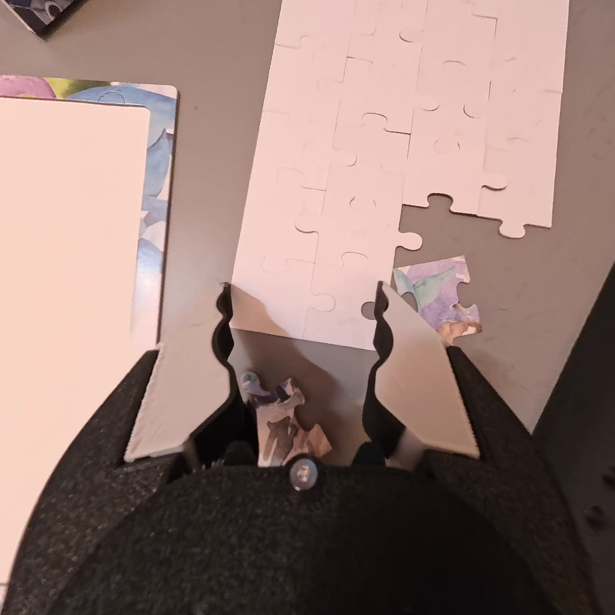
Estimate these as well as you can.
Of the two, the point at (506,409) and the point at (532,329), the one nearest the camera is the point at (506,409).
The real-world distance between the point at (192,38) and the point at (321,304) is approximately 189 mm.
In the real scene, the point at (506,409) and the point at (61,131) are separated by 258 mm, point to point.
From the viewpoint of this photo, the point at (552,135) is 166 mm away.
The camera depth at the point at (321,304) is 153 mm.
A straight line from the point at (552,135) to the point at (532,329) would be 126 mm long.
